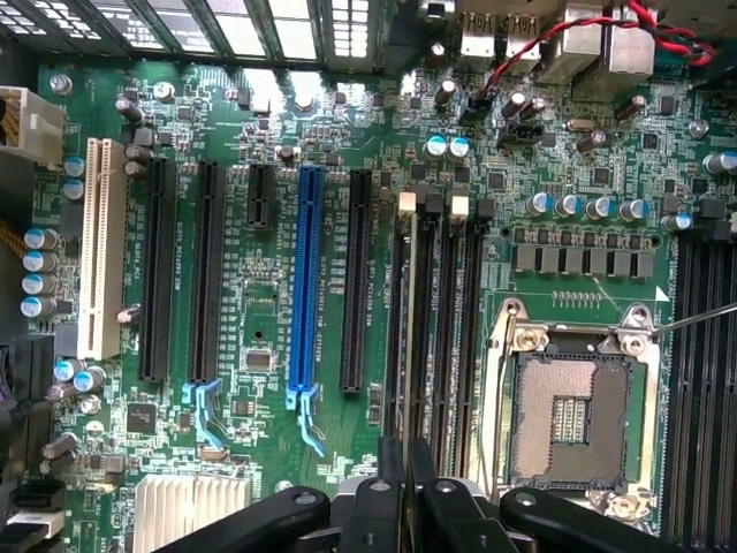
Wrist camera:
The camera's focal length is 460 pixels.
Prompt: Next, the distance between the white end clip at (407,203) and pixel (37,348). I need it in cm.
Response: 15.6 centimeters

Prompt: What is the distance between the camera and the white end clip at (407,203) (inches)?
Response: 6.9 inches

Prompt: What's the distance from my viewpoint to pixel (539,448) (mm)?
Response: 195 millimeters

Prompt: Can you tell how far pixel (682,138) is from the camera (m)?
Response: 0.197 meters

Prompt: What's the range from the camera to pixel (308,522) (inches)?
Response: 3.4 inches

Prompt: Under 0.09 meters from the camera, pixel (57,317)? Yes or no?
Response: no

